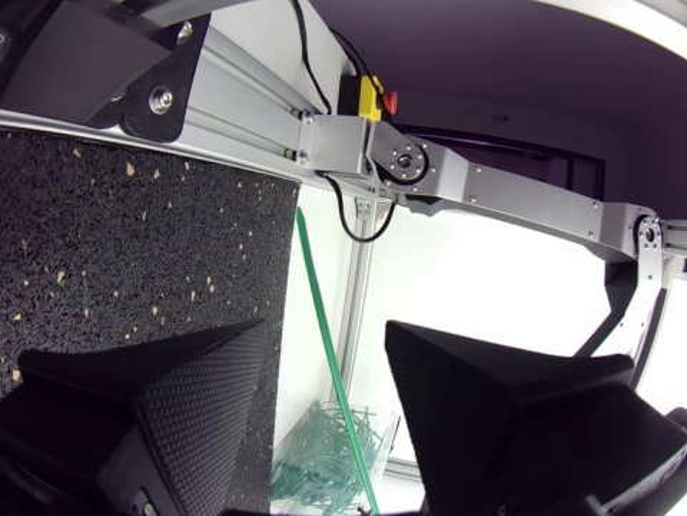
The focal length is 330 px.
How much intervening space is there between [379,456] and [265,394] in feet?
0.74

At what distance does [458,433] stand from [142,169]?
0.631 feet

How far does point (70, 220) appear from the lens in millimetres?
116

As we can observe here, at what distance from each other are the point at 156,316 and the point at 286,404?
358 millimetres

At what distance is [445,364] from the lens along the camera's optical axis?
7.8 centimetres

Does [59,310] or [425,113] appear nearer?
[59,310]

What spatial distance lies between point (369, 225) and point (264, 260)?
1.371 feet

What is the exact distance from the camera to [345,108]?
1.506 ft

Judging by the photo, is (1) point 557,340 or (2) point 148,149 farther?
(1) point 557,340

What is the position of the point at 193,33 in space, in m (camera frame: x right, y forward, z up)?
(-0.077, 0.127, 0.116)

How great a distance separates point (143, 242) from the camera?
0.17m

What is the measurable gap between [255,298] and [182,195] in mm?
148

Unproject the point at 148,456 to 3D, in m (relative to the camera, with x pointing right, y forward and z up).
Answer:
(-0.037, 0.046, -0.039)

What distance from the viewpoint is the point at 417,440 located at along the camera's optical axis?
0.09 m

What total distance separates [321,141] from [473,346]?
0.876 feet

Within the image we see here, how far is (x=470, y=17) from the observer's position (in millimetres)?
1184

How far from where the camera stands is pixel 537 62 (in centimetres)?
133.9

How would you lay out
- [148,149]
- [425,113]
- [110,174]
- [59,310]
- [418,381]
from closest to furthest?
[418,381] → [59,310] → [110,174] → [148,149] → [425,113]

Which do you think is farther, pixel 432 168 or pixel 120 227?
pixel 432 168

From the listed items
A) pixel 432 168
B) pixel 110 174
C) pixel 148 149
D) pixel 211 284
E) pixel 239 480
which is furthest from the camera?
pixel 239 480

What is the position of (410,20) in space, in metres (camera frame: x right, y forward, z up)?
(0.365, 1.351, 1.232)

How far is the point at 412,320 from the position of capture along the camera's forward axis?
741mm

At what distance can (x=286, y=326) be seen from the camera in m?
0.43
